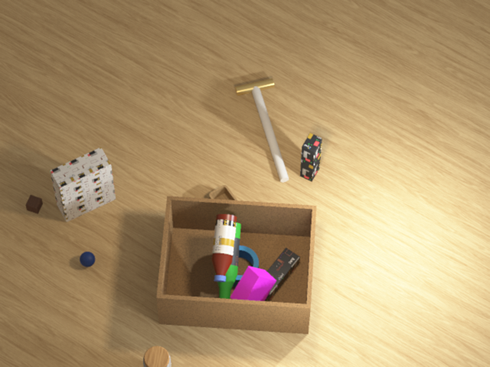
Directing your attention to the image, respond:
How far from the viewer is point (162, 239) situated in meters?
4.543

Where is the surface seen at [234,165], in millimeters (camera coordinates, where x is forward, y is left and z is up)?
(4843, 29, 51)

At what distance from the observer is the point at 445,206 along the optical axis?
4.785 m

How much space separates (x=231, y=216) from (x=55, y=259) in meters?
0.522

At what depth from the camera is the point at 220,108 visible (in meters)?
4.931

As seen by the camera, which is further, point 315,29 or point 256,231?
point 315,29

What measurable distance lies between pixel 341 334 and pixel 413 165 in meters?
0.559

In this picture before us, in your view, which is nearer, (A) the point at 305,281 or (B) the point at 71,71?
(A) the point at 305,281

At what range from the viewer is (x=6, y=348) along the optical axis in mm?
4579

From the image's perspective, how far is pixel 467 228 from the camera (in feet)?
15.588

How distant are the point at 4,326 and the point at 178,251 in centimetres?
51.2

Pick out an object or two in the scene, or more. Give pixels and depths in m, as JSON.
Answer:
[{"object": "hammer", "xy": [266, 121], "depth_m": 4.883}, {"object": "block", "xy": [253, 285], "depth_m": 4.504}]

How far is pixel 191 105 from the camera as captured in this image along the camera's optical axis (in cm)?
493.5

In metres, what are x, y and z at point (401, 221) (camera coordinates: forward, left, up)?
(4.762, -0.433, -0.105)

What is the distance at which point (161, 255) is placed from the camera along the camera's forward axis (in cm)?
452.1

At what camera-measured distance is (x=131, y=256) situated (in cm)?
470.8

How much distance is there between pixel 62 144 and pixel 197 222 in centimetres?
47.4
